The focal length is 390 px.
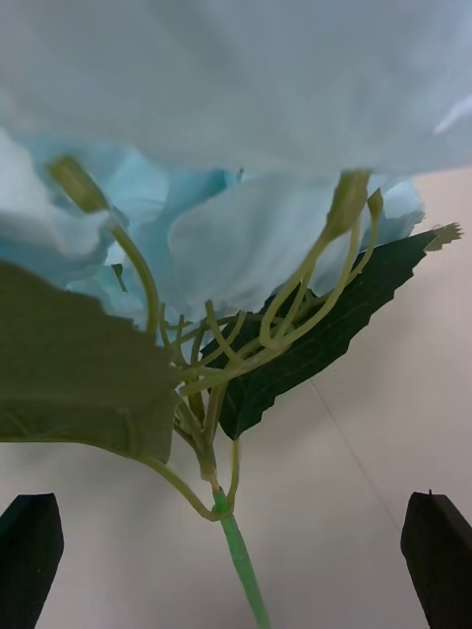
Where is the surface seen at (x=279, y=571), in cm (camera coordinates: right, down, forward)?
(1.8, 10.1, 15.0)

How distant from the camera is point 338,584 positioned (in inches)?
6.04

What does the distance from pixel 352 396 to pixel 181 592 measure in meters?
0.102

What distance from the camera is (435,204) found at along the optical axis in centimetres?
19.7

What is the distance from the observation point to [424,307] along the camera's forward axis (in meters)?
0.185

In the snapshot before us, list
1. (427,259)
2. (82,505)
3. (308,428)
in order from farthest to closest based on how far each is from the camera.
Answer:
(427,259)
(308,428)
(82,505)

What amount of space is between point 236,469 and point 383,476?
0.065m

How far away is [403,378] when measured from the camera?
6.91 inches

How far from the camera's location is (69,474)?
0.142 m

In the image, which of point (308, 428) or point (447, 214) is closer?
point (308, 428)

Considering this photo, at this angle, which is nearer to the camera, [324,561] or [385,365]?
[324,561]

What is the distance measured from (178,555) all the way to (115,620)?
0.097ft

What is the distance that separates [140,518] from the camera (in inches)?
5.68

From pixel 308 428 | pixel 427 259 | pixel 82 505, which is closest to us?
pixel 82 505

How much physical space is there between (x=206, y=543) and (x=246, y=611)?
0.030 m

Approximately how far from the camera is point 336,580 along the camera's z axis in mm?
154

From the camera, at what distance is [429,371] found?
17.9 centimetres

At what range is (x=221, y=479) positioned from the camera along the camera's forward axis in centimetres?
15.2

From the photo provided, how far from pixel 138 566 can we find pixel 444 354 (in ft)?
0.525

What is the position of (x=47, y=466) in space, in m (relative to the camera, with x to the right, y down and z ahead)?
(-0.069, 0.056, 0.142)

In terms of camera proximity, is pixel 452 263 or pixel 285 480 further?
pixel 452 263

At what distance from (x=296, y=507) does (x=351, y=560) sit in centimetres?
3.2

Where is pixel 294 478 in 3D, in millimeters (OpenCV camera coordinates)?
(25, 67, 158)
